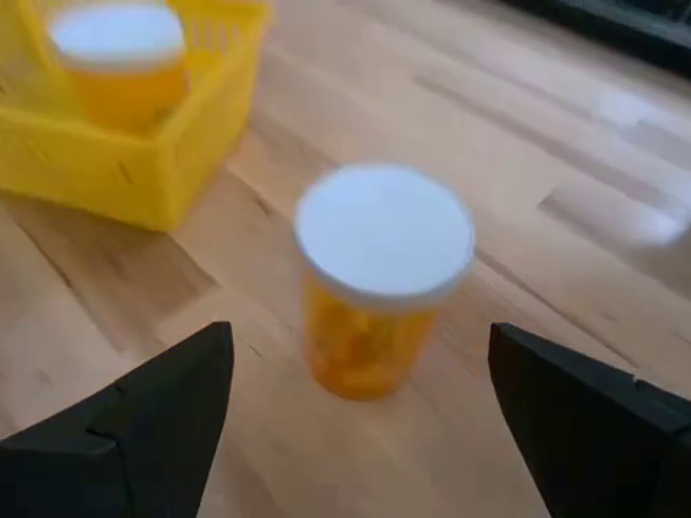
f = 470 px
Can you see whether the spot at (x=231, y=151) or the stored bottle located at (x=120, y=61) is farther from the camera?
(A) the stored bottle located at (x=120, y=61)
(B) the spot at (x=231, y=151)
(B)

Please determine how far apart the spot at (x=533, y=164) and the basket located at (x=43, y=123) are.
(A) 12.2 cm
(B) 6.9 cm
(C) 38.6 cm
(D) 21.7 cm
(D)

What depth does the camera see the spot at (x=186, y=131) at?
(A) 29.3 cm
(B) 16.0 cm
(B)

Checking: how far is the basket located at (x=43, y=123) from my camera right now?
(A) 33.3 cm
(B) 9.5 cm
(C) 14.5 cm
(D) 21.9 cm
(C)

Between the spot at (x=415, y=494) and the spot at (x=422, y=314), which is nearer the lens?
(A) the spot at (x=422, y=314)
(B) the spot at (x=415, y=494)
(A)

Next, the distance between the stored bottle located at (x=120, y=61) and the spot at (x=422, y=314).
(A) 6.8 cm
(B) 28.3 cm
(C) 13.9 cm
(C)

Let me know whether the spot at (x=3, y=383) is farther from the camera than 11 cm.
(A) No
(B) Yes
(B)

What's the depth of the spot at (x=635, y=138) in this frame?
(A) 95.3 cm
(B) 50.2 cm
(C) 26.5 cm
(C)

